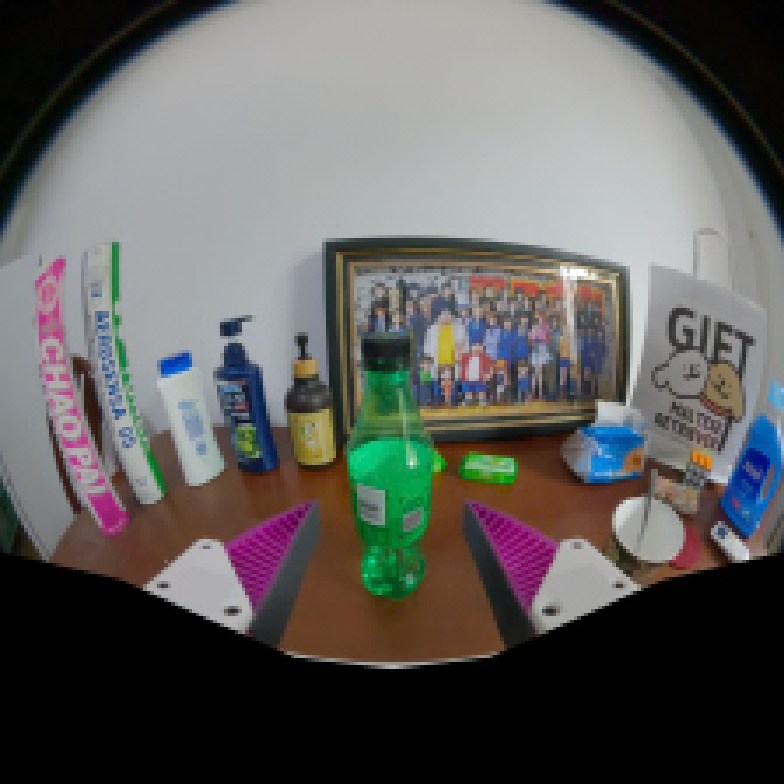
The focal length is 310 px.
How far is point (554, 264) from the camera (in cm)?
47.2
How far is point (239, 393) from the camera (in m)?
0.399
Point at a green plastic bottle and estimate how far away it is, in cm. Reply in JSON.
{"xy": [386, 449], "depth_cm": 19.1}
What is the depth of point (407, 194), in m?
0.479
